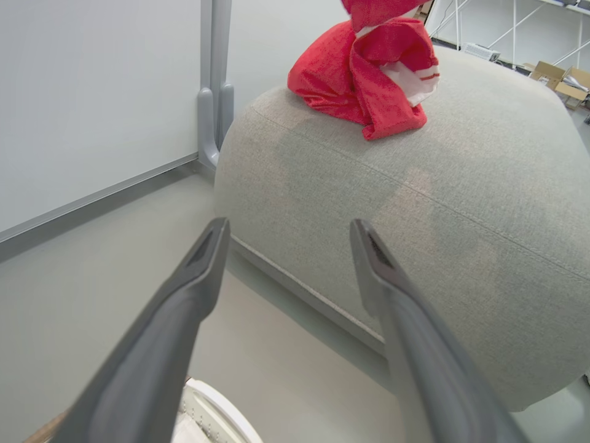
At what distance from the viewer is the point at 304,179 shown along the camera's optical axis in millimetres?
391

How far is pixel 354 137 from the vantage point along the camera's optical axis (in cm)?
38.3

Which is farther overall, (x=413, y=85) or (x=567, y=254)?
(x=413, y=85)

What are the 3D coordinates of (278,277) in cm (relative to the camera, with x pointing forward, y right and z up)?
(52.3, -2.7, -9.6)

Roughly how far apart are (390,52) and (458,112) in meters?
0.19

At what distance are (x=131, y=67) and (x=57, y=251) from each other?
37.5 centimetres

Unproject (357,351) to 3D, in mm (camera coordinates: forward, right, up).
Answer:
(551, 114, -235)

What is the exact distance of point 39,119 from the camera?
428 millimetres

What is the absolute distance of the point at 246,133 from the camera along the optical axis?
1.403 ft

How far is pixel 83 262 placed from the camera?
1.790 ft

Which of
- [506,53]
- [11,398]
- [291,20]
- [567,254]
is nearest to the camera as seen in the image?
[567,254]

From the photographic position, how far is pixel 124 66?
0.49 meters

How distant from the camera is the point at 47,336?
0.44m

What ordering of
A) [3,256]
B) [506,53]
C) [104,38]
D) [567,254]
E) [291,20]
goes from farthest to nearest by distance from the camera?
1. [506,53]
2. [291,20]
3. [3,256]
4. [104,38]
5. [567,254]

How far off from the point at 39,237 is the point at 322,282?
565 millimetres

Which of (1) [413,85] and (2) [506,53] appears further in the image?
(2) [506,53]

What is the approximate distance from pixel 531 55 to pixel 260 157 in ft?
13.38

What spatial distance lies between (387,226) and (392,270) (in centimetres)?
28.5

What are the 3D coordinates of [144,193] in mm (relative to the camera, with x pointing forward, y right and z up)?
(713, -367, 70)

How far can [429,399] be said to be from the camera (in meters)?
0.06

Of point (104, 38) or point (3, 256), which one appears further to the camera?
point (3, 256)

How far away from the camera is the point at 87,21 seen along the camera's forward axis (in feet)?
1.34

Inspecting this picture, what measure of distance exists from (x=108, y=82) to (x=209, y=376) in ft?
1.69
